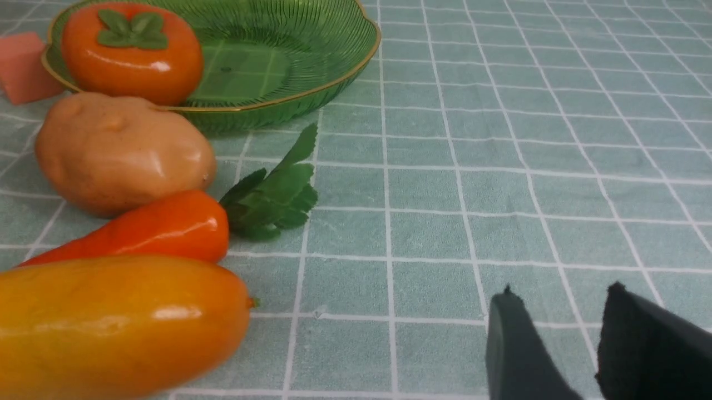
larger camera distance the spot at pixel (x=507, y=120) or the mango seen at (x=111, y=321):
spot at pixel (x=507, y=120)
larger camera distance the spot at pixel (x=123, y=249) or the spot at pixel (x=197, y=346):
spot at pixel (x=123, y=249)
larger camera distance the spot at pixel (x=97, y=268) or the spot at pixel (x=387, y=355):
spot at pixel (x=387, y=355)
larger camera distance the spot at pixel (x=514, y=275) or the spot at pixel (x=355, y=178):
spot at pixel (x=355, y=178)
